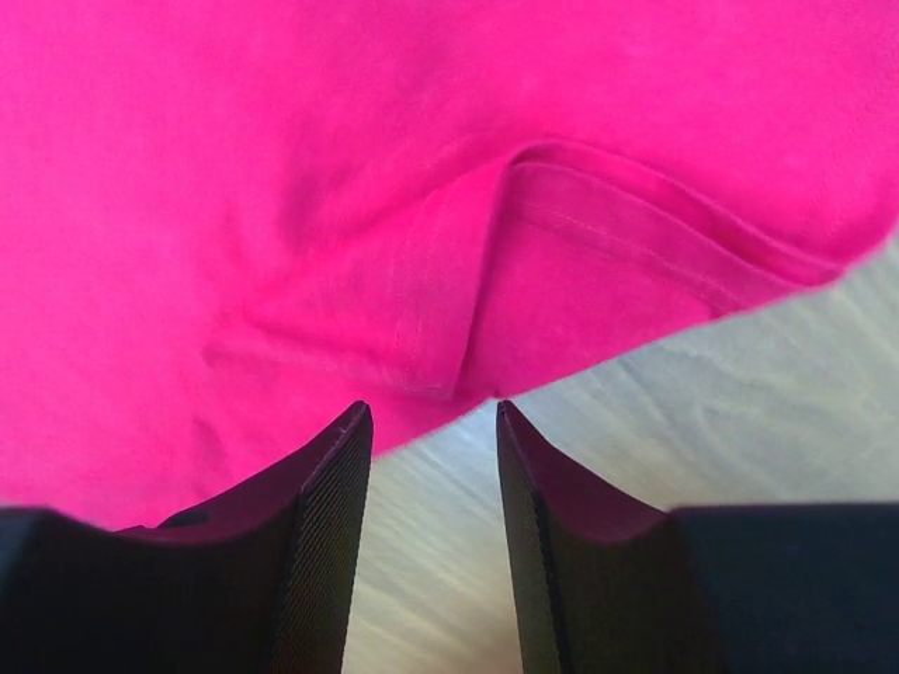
Prompt: Along the gripper's forward direction, how far do the fingertips have left to the pink cloth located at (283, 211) (centimeters)? Digits only.
Response: 5.5

Prompt: How much left-right adjustment before the fingers are lined up with the pink cloth (centimeters)? Digits only. Count right as positive.
Response: -4.5

